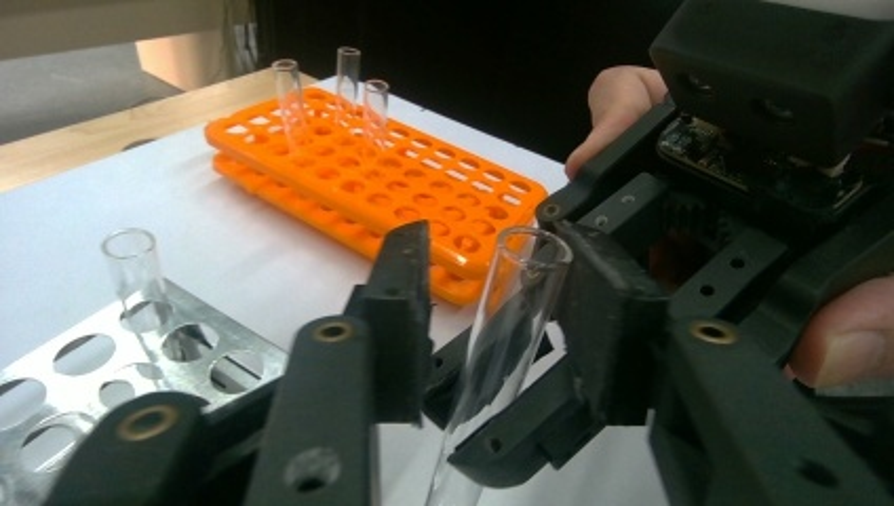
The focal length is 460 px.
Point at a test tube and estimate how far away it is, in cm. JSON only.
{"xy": [507, 357], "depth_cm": 9.6}
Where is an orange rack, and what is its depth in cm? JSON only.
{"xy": [355, 188], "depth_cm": 32.0}
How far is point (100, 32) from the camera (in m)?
1.313
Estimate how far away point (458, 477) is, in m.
0.110
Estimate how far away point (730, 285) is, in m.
0.103
